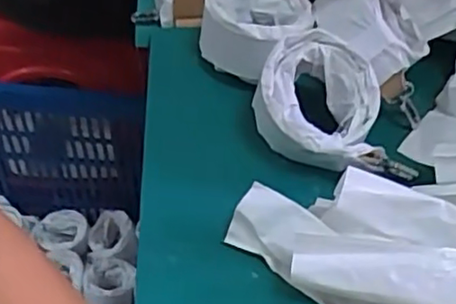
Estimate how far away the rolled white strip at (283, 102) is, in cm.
49.5
